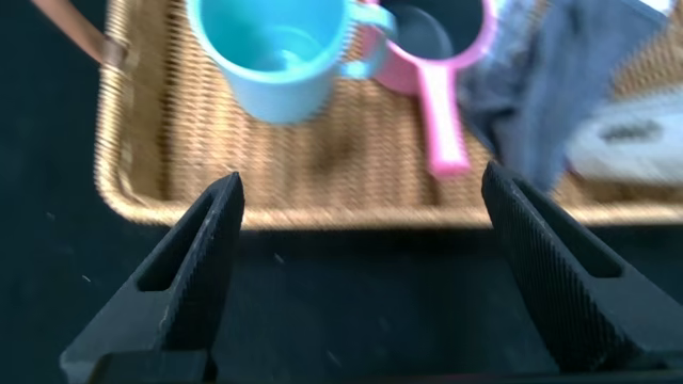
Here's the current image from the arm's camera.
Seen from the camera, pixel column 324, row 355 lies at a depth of 24.7 centimetres.
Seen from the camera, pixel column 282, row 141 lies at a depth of 26.3 centimetres.
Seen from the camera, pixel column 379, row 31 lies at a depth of 18.0 centimetres.
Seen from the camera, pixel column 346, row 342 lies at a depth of 25.0 centimetres.
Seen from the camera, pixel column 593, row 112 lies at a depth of 24.1 centimetres.
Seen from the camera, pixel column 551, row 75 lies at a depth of 22.6 centimetres.
